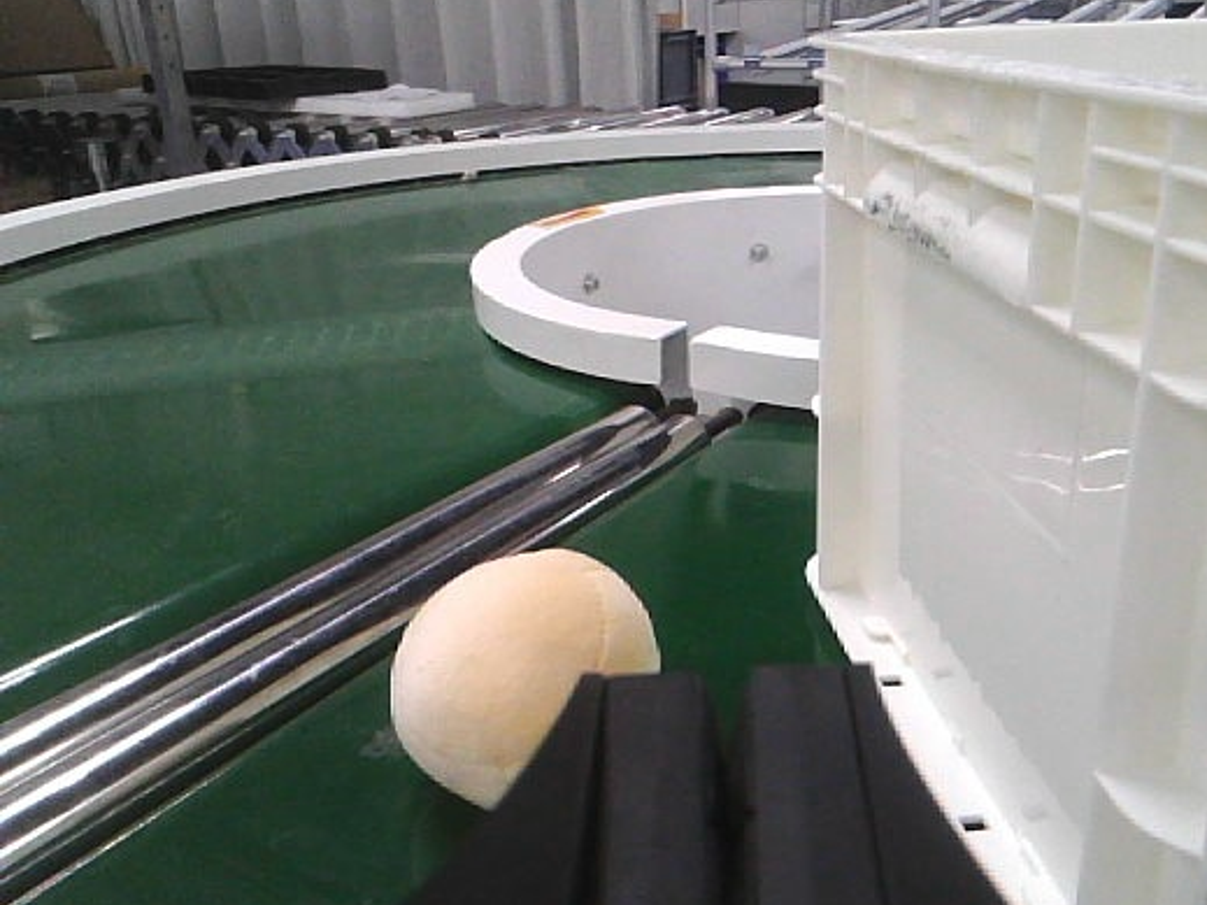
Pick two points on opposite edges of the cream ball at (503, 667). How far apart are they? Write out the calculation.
Actual size ≈ 8.2 cm
Edge pixels: (403, 750), (617, 574)
Size in the image = sqrt((617 - 403)^2 + (750 - 574)^2) = 277 px
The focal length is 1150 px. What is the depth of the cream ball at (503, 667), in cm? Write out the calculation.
Depth = focal length * actual size / size in the image = 1150 * 8.2 / 277 = 34.0 cm
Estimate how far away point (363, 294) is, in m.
0.991
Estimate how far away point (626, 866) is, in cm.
8.5
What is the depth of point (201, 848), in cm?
35.0
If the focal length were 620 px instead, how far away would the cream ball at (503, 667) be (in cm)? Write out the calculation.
Depth = focal length * actual size / size in the image = 620 * 8.2 / 277 = 18.4 cm
